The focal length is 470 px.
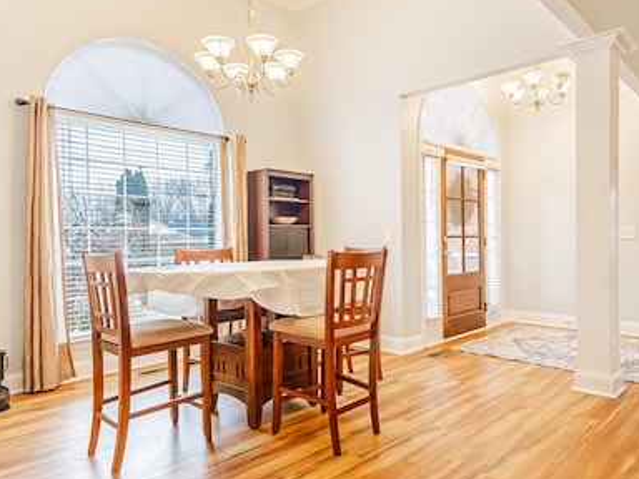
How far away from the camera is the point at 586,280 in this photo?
3.06m

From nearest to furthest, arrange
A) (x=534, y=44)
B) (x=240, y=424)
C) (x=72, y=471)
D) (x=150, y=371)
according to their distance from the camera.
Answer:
(x=72, y=471) < (x=240, y=424) < (x=534, y=44) < (x=150, y=371)

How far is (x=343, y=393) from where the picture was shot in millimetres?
3306

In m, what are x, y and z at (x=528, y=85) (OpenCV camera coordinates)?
(2.14, -1.58, 4.56)

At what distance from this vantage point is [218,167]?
15.9ft

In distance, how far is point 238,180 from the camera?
4846 mm

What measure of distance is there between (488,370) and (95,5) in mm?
4364

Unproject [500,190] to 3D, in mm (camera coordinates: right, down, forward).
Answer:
(2325, -631, 5780)

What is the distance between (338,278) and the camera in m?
2.66

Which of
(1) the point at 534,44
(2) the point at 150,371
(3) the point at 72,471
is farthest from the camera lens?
(2) the point at 150,371

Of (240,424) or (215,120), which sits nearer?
(240,424)

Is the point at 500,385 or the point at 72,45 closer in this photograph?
the point at 500,385

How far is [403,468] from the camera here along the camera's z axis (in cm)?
223

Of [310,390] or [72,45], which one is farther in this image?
[72,45]

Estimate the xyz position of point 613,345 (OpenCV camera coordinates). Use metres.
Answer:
(2.00, 0.72, 2.98)

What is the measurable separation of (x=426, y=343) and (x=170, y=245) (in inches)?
103

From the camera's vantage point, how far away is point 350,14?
4967mm

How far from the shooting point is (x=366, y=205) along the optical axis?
15.7ft

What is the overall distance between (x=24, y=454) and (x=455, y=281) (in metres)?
3.83

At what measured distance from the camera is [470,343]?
4.63 meters

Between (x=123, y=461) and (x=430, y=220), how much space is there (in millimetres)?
3377

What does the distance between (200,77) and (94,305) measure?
2.71 metres

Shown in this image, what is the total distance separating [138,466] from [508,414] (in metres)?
2.05
